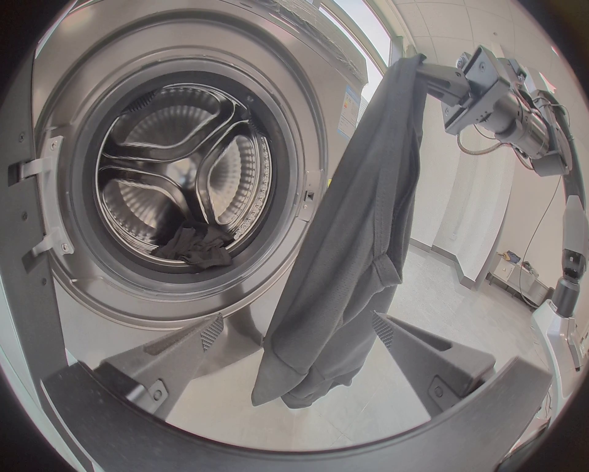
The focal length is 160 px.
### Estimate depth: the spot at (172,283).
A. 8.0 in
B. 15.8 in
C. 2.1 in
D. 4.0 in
A

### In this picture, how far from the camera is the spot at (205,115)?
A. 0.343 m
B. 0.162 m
A

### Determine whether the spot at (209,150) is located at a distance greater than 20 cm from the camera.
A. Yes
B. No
A

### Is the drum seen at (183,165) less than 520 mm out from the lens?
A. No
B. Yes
B

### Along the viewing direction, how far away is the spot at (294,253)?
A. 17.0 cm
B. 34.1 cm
B

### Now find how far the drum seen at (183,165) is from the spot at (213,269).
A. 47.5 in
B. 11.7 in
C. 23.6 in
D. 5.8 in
B

